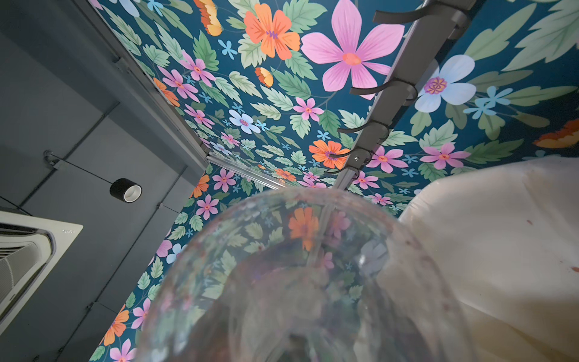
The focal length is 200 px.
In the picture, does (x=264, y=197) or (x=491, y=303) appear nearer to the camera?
(x=264, y=197)

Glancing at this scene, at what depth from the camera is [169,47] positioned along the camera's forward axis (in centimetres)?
41.0

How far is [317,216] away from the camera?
0.383 feet

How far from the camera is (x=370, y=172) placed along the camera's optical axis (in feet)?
1.64

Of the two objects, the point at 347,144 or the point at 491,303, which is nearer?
the point at 491,303

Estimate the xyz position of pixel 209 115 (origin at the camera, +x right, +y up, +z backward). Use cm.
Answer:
(-26.6, 17.0, -60.0)

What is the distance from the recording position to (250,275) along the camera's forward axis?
0.321 feet

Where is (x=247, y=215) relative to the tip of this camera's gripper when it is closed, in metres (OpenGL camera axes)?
(-0.030, 0.030, -0.020)

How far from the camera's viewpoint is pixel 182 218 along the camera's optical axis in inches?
35.43

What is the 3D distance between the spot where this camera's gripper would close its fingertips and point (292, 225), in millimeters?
32

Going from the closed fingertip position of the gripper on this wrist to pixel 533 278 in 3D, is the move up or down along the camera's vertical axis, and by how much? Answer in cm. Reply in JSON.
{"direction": "down", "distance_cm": 5.9}

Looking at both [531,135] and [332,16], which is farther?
[531,135]

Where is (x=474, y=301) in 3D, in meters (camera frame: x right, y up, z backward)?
(0.230, -0.154, -0.266)

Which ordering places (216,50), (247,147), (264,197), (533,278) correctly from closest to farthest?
1. (264,197)
2. (533,278)
3. (216,50)
4. (247,147)

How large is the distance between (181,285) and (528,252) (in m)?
0.30

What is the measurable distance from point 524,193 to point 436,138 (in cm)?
20.5

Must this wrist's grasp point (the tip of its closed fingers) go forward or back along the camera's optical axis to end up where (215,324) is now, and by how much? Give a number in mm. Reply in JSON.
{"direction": "back", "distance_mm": 28}

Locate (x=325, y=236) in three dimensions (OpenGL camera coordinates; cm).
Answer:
(1.5, -3.1, -11.1)

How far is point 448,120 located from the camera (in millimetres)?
300

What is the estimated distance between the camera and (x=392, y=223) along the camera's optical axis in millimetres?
111

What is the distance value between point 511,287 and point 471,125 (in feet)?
0.66

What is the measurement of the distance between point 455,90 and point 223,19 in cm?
34.2

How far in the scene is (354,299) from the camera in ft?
0.31

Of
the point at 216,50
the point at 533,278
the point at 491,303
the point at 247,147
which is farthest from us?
the point at 247,147

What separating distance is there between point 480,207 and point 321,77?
0.26m

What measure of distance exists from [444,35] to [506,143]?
0.21 m

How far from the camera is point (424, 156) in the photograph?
0.38 meters
